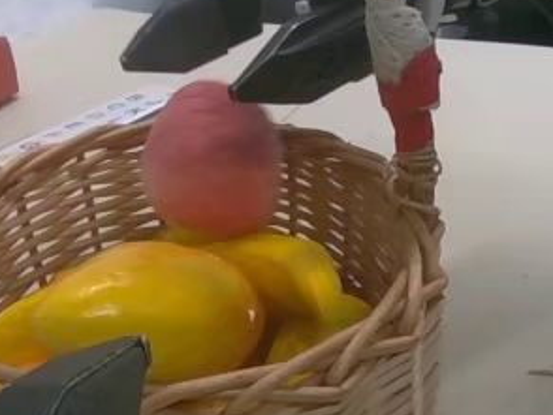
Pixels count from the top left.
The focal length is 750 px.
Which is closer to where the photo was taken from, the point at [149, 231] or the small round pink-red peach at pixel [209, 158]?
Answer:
The closer one is the small round pink-red peach at pixel [209, 158].
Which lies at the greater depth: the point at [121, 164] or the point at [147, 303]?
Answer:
The point at [121, 164] is deeper.
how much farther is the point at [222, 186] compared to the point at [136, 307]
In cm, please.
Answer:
Around 8.6 centimeters deeper.
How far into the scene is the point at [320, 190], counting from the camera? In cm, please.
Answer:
Maybe 34.6 centimeters.
